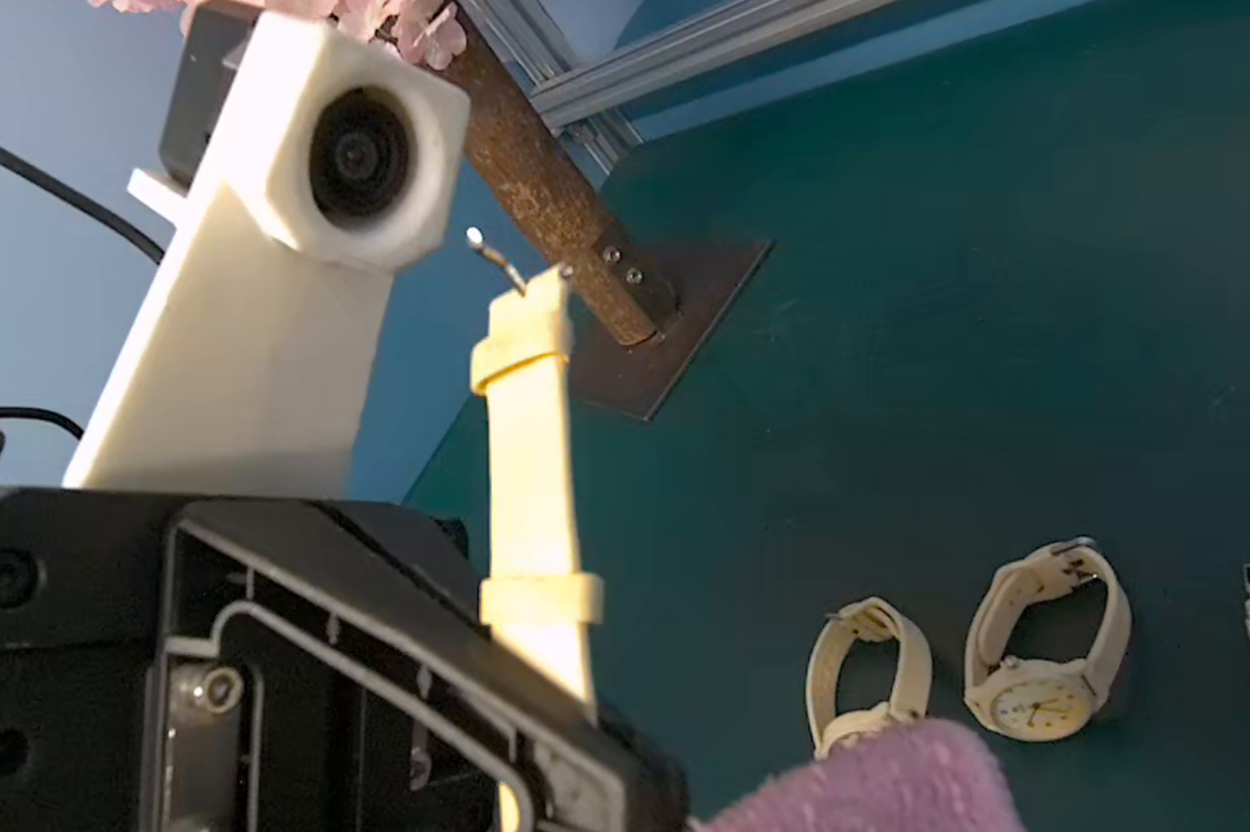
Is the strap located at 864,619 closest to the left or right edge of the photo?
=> right
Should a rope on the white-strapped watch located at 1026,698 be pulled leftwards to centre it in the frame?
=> yes
